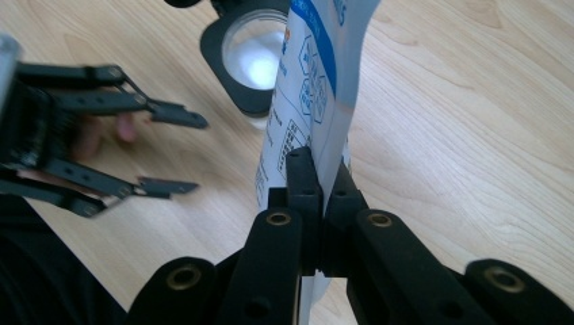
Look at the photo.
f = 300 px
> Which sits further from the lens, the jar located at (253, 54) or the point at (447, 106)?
point at (447, 106)
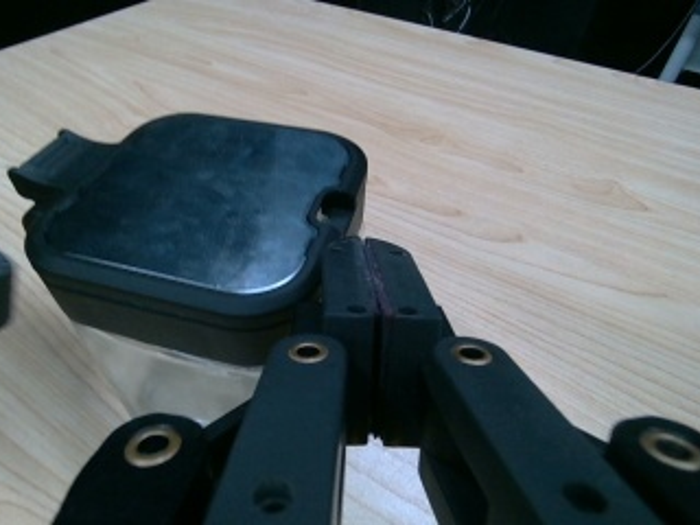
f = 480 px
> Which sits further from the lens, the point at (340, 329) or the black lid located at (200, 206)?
black lid located at (200, 206)
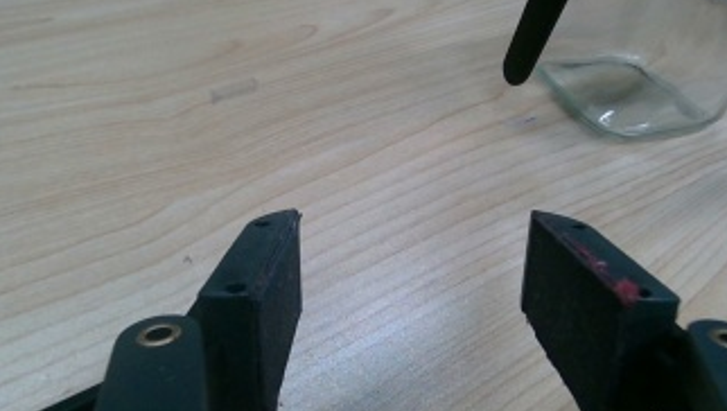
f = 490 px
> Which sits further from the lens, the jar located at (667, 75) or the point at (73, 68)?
point at (73, 68)
